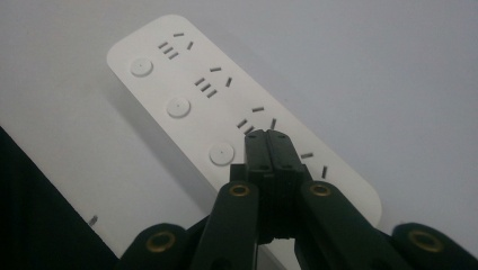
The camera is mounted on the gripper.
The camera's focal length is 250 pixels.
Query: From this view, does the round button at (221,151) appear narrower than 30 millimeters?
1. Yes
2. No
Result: 1
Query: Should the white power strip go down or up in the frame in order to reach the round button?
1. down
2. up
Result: 1
